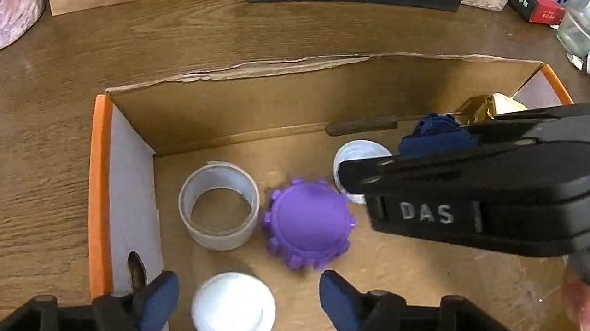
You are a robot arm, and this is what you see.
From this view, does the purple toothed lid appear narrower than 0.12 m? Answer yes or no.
yes
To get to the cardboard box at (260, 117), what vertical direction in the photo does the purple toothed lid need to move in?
up
